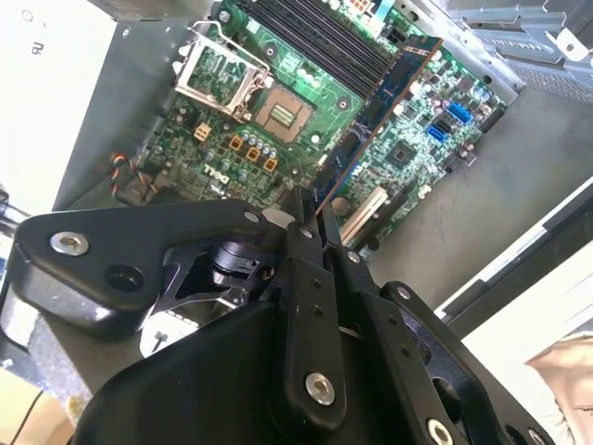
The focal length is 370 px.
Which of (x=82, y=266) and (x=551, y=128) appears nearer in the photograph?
(x=82, y=266)

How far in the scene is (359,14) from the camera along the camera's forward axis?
0.28 m

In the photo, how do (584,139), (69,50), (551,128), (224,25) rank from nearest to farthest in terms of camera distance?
(69,50) → (584,139) → (551,128) → (224,25)

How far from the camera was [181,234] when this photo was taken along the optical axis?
0.293 feet

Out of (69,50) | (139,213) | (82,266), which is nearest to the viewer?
(82,266)

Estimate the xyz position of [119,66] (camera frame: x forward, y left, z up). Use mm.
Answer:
(197, 95, 84)

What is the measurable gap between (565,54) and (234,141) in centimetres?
24.5

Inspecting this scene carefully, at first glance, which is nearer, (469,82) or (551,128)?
(551,128)

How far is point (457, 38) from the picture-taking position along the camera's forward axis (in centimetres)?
30.1

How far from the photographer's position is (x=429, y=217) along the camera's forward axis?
342 millimetres

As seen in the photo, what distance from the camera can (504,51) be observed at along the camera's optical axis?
0.873 ft

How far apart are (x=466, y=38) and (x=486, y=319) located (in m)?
0.23

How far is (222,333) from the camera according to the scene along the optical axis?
0.07 meters

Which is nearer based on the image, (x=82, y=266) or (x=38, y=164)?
(x=82, y=266)

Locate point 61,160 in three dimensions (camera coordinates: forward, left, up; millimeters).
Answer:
(203, 131, 34)

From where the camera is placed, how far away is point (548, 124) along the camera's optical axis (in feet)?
0.88

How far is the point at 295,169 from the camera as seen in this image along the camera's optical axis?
352 millimetres

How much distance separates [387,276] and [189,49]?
0.26 m

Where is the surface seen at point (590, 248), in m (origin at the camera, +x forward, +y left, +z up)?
(0.197, -0.161, -0.015)

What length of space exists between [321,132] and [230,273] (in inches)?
9.78

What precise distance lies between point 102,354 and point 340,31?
0.29m

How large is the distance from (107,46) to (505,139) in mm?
294

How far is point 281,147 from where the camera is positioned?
1.124ft
